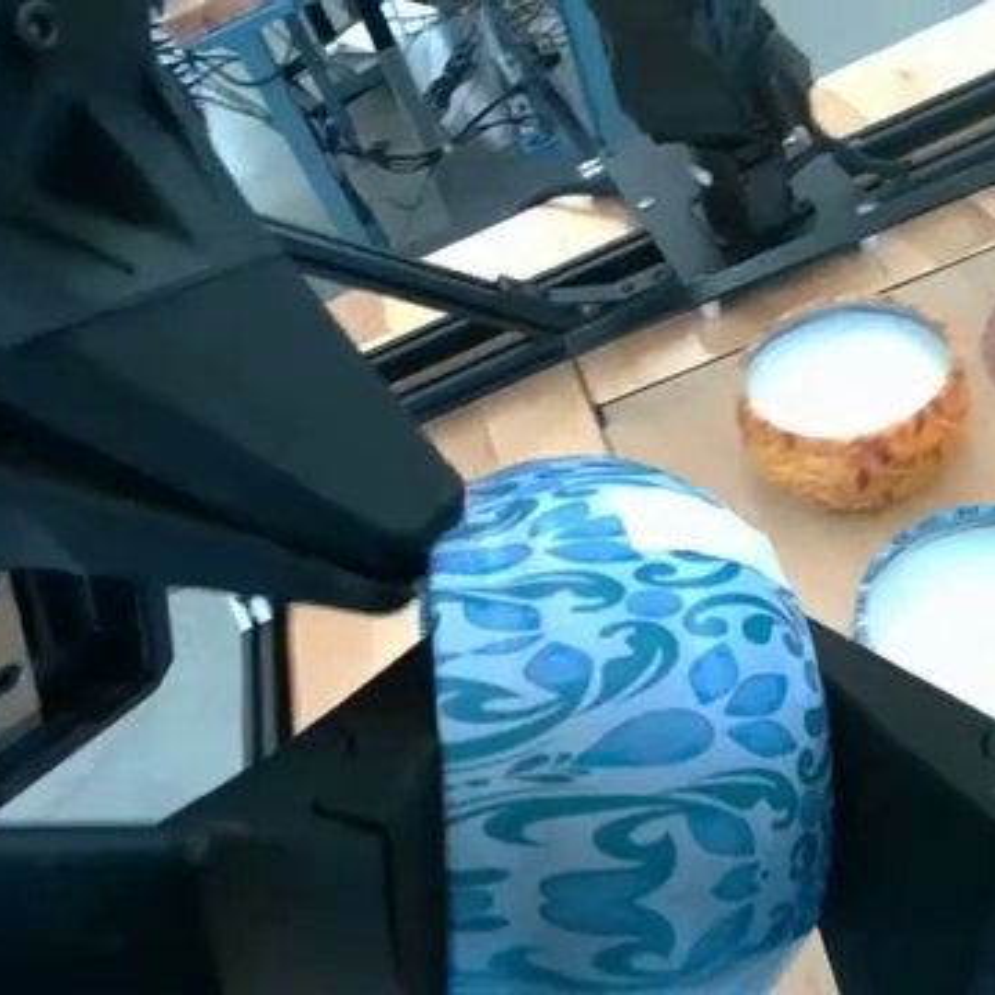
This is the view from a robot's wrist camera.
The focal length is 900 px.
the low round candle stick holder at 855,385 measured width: 6 cm
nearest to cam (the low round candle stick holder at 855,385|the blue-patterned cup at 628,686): The blue-patterned cup
